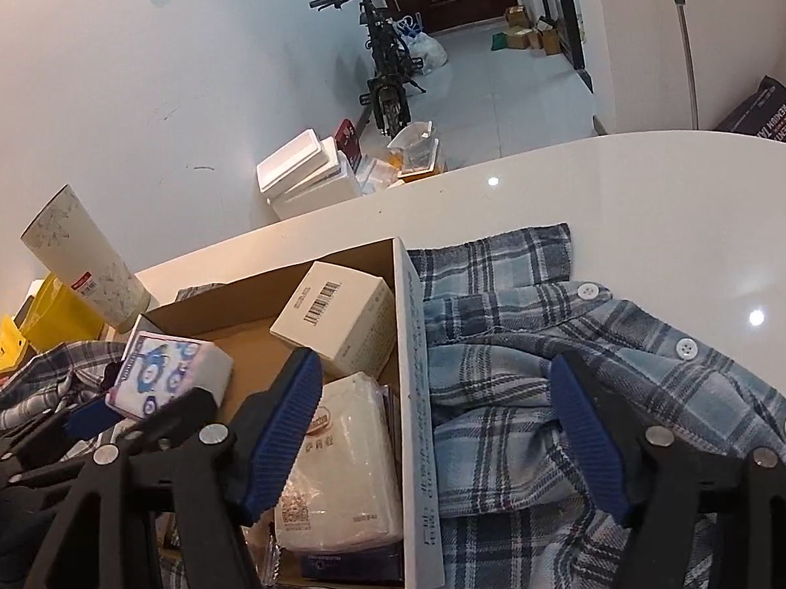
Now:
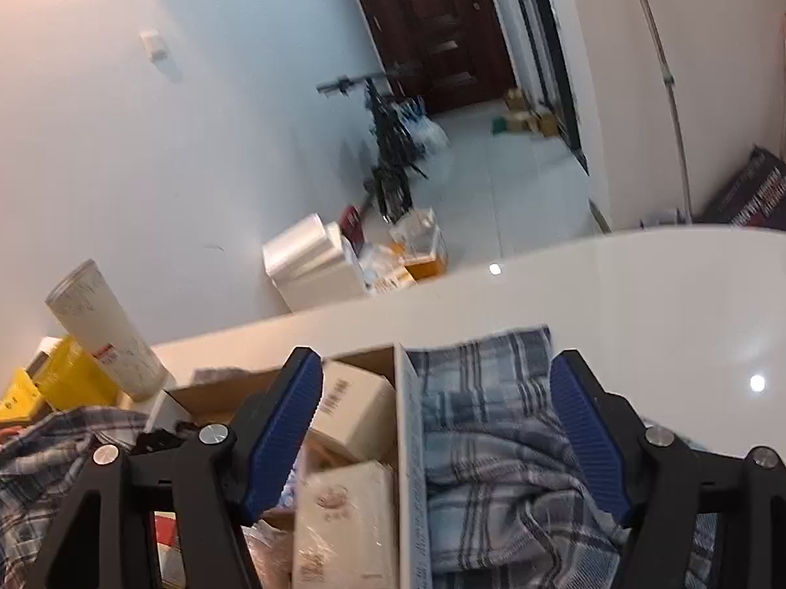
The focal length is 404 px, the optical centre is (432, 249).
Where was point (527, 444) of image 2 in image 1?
[552, 357]
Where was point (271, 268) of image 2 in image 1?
[265, 186]
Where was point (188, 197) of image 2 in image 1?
[177, 119]
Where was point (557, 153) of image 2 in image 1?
[559, 70]
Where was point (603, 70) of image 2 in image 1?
out of view
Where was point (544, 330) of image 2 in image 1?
[563, 227]
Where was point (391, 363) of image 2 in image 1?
[389, 260]
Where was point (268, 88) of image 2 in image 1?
[258, 6]
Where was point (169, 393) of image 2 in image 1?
[146, 316]
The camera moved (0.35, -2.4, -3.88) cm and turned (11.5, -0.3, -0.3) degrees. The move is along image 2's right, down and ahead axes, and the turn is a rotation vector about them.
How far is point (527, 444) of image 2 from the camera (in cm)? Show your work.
In image 1: (552, 357)
Lens distortion: too large to triangulate
Depth by eye ≈ 20.5 cm
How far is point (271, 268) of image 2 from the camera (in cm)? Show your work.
In image 1: (265, 186)
Lens distortion: too large to triangulate
Depth by eye ≈ 129.1 cm
